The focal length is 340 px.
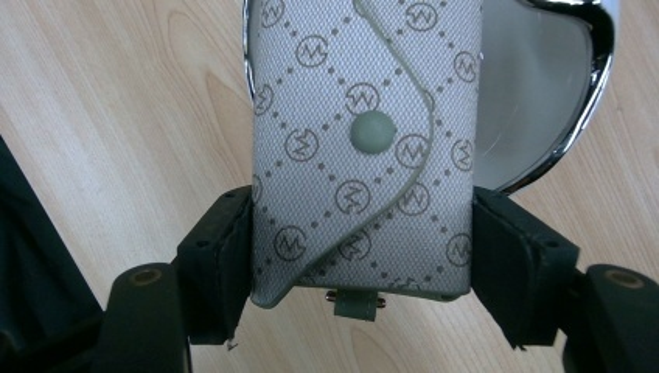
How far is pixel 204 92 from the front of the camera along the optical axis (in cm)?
20.5

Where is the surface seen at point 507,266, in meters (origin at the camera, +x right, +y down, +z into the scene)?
(0.038, 0.017, 0.072)

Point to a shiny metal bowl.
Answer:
(546,86)

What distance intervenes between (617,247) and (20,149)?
37.7 cm

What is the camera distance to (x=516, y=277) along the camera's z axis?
0.07 metres

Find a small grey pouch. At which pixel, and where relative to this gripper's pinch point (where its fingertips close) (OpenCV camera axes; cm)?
(361, 148), offset (-0.2, -1.5, -4.0)

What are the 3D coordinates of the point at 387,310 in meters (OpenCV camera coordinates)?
(0.037, 0.078, 0.213)

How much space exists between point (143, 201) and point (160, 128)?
0.151 feet

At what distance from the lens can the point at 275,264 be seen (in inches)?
2.96

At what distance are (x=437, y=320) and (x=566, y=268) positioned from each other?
0.550 ft

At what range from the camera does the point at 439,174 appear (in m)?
0.07

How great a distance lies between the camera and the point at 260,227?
0.251 ft

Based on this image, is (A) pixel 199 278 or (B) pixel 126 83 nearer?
(A) pixel 199 278

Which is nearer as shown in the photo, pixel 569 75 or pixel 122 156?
pixel 569 75

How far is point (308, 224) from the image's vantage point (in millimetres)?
73

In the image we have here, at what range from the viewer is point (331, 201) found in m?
0.07

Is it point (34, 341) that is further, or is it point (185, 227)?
point (34, 341)

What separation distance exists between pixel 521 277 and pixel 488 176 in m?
0.07

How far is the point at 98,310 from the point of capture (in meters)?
0.28
